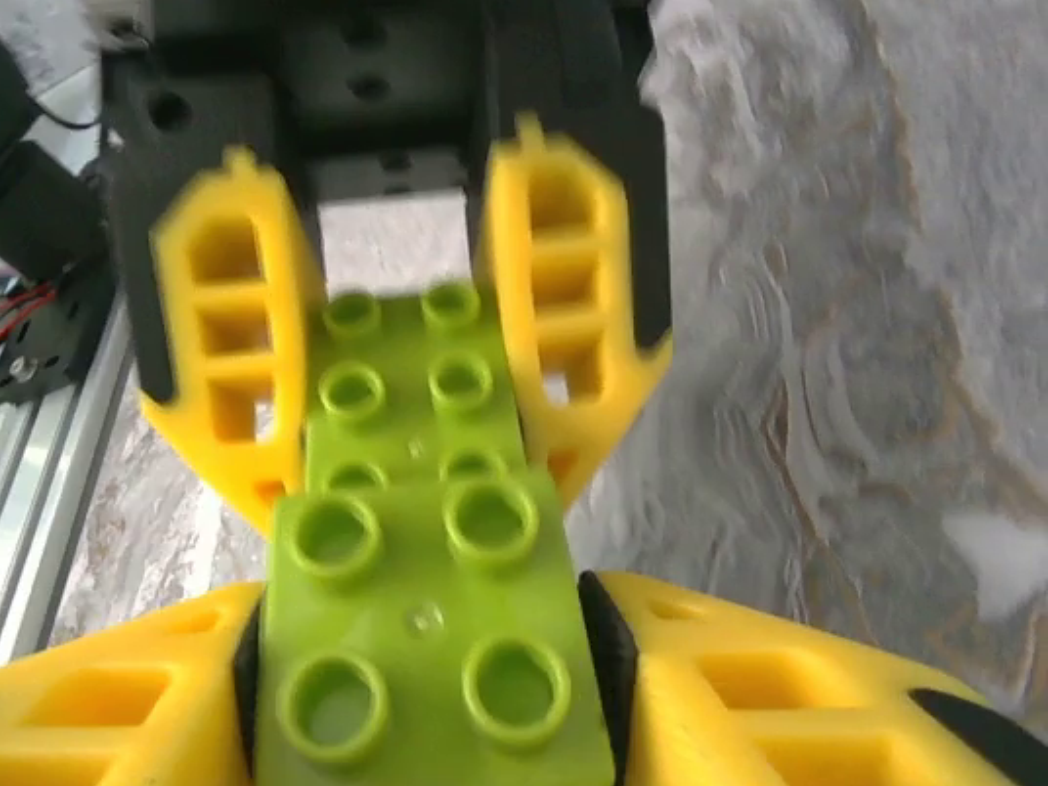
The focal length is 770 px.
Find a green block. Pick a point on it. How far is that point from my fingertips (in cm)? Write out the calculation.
Where the fingertips would meet: pixel (433, 614), depth ≈ 9.3 cm
Green block: pixel (429, 661), depth ≈ 7.7 cm
Forward = object depth - fingertip depth = 7.7 - 9.3 = -1.6 cm
Right of the fingertips ≈ -0.1 cm
Down from the fingertips ≈ -0.1 cm
Distance = √(forward² + right² + down²) = √((-1.6)² + (-0.1)² + (-0.1)²) = 1.6 cm
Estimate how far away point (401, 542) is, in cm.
8.4
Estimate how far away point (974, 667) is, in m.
0.145
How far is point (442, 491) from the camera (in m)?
0.087
